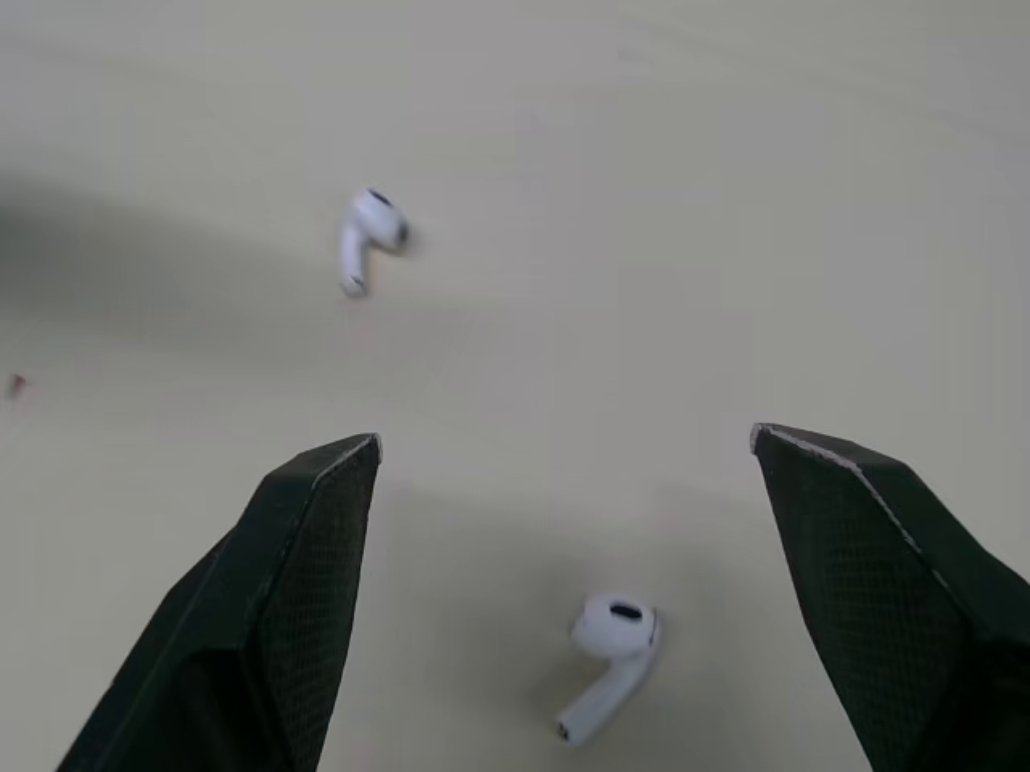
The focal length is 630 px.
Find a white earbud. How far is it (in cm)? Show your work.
Location: (617, 628)
Edge pixels: (580, 743), (628, 599)
Apparent span = sqrt((628 - 580)^2 + (743 - 599)^2) = 152 px
True span ≈ 2.9 cm
Depth = focal length * true span / apparent span = 630 * 2.9 / 152 = 12.0 cm
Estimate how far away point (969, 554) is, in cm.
6.3
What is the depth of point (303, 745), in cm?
6.8
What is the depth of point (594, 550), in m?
0.14
